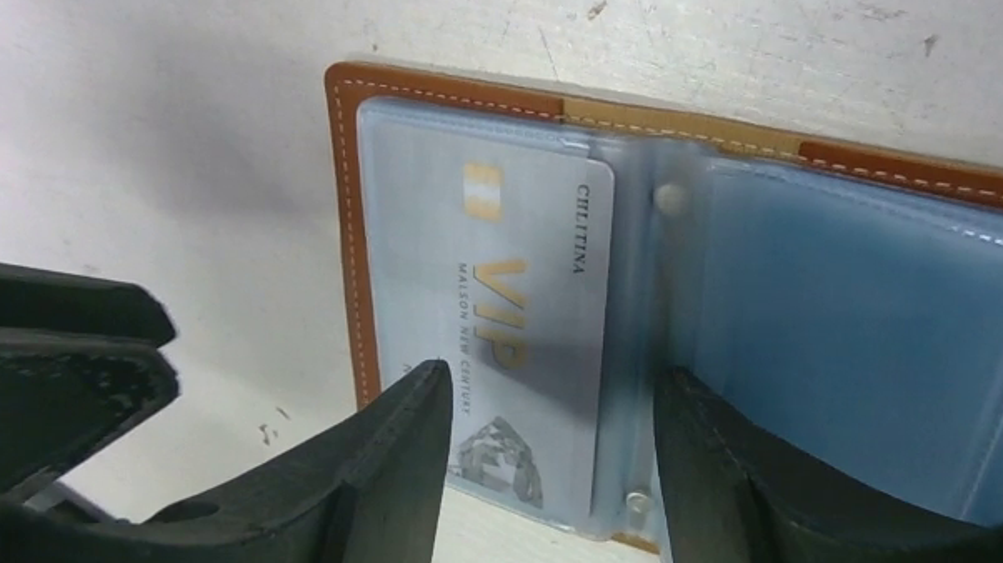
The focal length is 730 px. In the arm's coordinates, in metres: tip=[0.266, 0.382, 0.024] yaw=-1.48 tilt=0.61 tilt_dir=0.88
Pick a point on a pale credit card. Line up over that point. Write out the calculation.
Pale credit card: at (485, 189)
Spot straight below the gripper: (559, 368)
Error right in the picture ~ -0.017 m
Error up in the picture ~ 0.037 m
Picture right, in the arm's axes = (cos(yaw), sin(yaw)) = (cos(-1.48), sin(-1.48)) = (0.091, -0.996)
Picture up, in the arm's axes = (-sin(yaw), cos(yaw)) = (0.996, 0.091)
Move = error right * picture right + error up * picture up = -0.017 * (0.091, -0.996) + 0.037 * (0.996, 0.091) = (0.035, 0.020) m
Goal = tip + move = (0.266, 0.382) + (0.035, 0.020) = (0.301, 0.402) m
Length of the move = sqrt(0.035**2 + 0.020**2) = 0.040 m
Lined up to begin with (within 0.02 m)? 0.040 >= 0.02, so no
